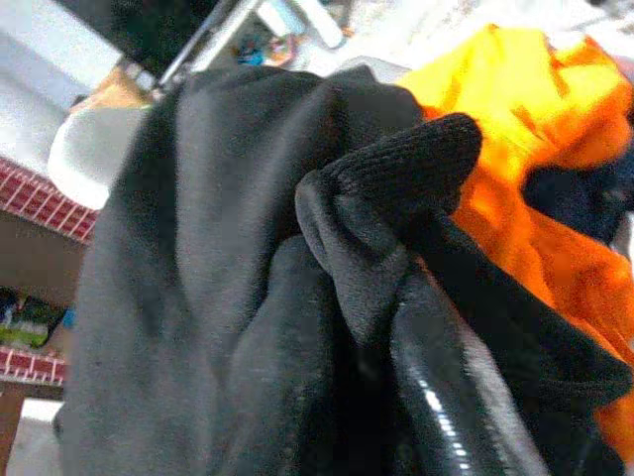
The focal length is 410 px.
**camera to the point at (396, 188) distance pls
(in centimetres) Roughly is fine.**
8 centimetres.

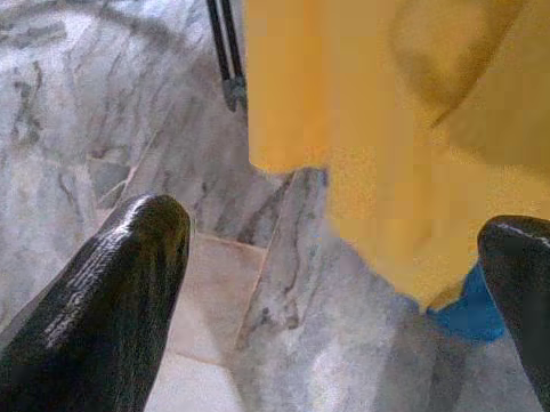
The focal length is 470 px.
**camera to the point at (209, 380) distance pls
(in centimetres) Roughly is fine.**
70 centimetres.

